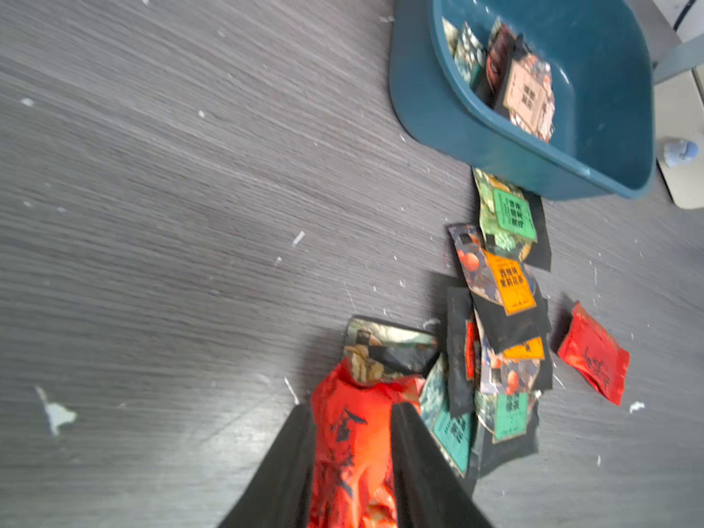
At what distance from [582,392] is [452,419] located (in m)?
0.189

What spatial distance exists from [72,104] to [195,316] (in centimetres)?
10.6

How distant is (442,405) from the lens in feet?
0.640

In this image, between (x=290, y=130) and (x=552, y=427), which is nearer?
(x=290, y=130)

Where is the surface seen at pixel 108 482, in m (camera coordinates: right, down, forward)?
(-0.107, 0.090, 0.129)

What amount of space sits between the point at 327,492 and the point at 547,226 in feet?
0.943

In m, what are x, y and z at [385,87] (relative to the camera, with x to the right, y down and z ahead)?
(0.024, -0.119, 0.211)

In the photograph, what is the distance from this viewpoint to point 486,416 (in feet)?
0.673

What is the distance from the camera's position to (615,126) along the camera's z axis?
11.02 inches

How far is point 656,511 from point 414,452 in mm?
479

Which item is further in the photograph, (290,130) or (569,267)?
(569,267)

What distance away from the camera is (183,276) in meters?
0.147

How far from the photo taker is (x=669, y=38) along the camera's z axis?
0.478m

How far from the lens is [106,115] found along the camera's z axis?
0.443ft

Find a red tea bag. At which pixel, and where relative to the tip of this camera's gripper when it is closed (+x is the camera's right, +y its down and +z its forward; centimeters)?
(342, 449), offset (-0.2, 3.1, 4.1)

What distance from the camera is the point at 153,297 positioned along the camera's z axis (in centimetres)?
14.0

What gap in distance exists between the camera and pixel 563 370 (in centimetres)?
28.6

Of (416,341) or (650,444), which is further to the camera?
(650,444)
